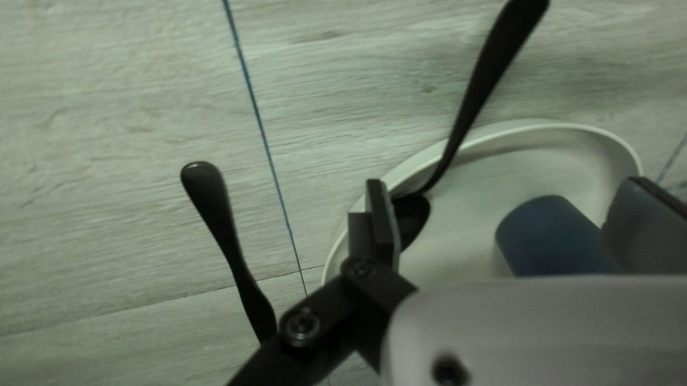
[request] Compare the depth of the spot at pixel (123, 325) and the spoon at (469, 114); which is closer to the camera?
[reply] The spoon at (469, 114).
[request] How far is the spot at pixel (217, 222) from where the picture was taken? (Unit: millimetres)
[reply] 243 millimetres.
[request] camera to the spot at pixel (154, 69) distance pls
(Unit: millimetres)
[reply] 174 millimetres.
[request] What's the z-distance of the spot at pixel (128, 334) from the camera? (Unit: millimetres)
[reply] 311 millimetres.
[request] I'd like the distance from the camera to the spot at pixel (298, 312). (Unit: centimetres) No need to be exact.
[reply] 10 centimetres.
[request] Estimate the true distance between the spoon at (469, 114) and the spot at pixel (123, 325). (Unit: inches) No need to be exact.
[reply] 12 inches.
